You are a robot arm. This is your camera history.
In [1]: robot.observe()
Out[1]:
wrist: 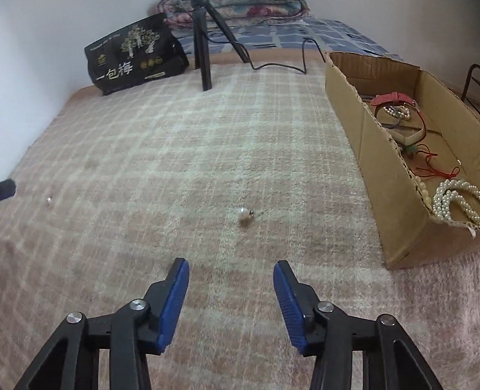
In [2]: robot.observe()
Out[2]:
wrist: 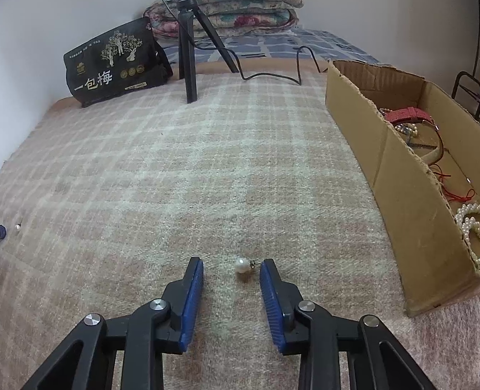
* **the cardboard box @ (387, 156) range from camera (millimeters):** 120
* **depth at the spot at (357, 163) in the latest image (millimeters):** 177
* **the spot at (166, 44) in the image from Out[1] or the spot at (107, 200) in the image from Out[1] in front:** spot at (107, 200) in the image from Out[1]
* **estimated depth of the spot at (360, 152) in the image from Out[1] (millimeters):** 171
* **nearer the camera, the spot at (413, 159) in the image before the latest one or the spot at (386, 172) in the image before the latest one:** spot at (386, 172) in the image before the latest one
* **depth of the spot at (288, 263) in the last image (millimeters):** 125
